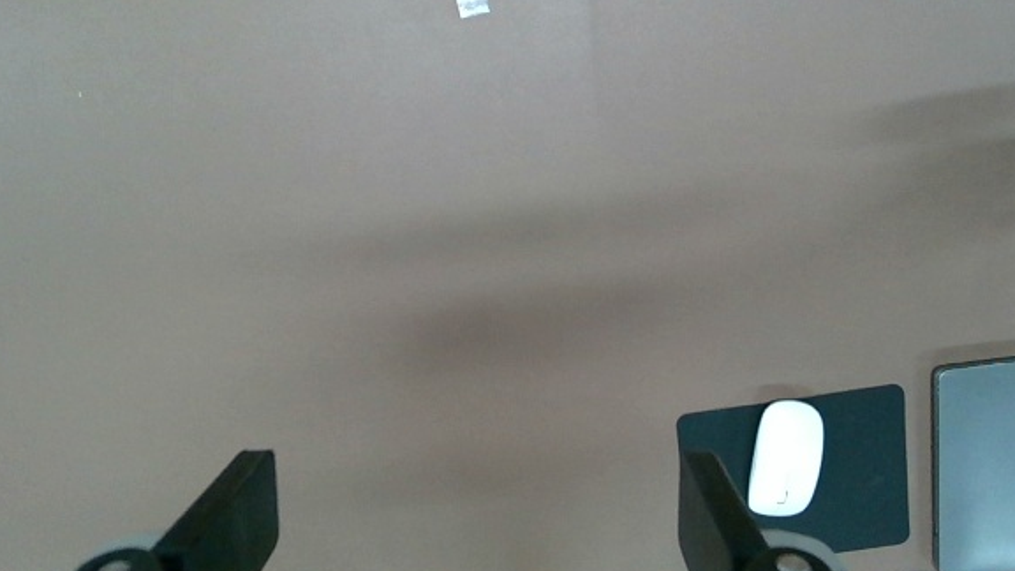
Teleop here, how wide is the white mouse so I can set the jaws, in inches? Round it. Don't use digits.

Two inches

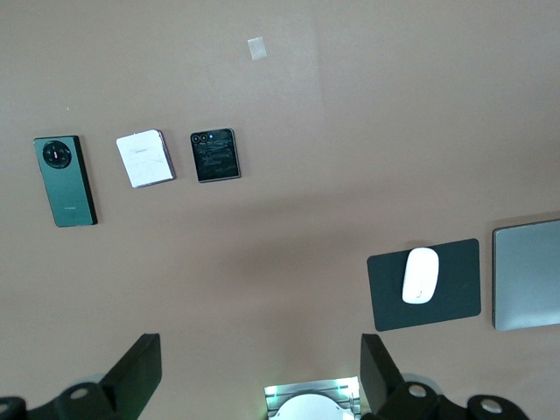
Teleop here, how wide is the dark green phone seen at 59,153 so I can set the jaws, in inches? Round it. Don't use digits.

Three inches

